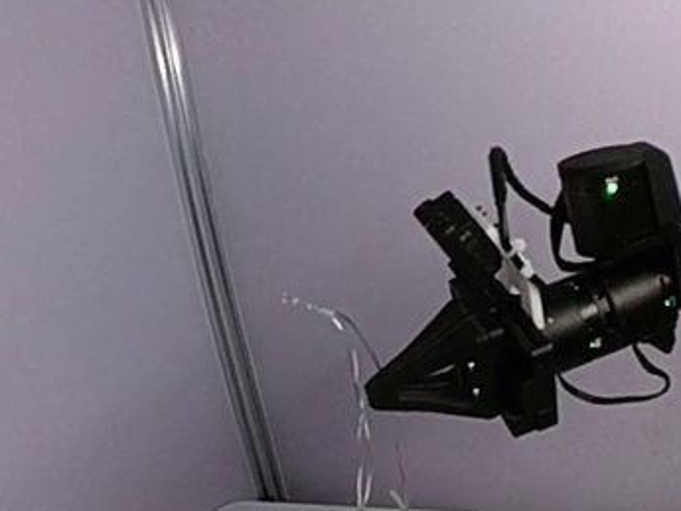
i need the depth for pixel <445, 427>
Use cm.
85.0 cm.
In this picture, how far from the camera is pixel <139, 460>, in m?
0.798 m.
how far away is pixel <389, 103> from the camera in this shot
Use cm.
76.4 cm.
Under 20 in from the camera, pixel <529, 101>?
No.
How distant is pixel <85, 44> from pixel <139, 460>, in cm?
52.0 cm.
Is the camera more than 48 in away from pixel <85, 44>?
No.
